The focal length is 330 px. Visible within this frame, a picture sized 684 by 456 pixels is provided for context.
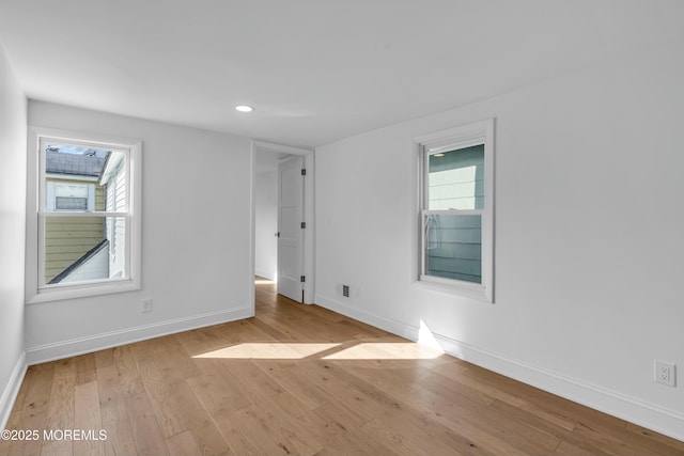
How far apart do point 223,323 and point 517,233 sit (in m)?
3.29

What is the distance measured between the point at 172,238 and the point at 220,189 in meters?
0.77

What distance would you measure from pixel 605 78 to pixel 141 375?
399 centimetres

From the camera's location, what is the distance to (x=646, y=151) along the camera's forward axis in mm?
2016

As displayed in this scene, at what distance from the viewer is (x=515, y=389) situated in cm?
244

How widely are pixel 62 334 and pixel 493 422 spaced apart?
357cm

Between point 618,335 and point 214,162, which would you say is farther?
point 214,162

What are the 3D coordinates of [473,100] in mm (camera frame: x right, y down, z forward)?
(1136, -1095, 2832)

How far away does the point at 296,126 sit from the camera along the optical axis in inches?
143

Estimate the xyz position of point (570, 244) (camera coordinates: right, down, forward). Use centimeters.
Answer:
(161, 11, 233)

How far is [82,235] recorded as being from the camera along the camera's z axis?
10.3 ft

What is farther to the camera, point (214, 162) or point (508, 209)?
point (214, 162)

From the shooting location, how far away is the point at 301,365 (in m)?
2.81

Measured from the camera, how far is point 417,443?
1844 millimetres

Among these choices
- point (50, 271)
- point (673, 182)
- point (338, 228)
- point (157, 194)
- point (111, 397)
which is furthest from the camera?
point (338, 228)

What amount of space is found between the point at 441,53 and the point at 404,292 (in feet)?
7.52

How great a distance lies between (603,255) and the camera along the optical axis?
218 centimetres

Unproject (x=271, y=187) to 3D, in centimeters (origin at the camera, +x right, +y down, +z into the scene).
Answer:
(-149, -87, 701)

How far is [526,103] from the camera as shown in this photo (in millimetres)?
2545

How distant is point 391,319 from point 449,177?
1648 mm

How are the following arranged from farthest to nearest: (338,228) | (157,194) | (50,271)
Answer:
(338,228) → (157,194) → (50,271)

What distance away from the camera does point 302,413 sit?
2.12m

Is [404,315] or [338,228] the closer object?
[404,315]
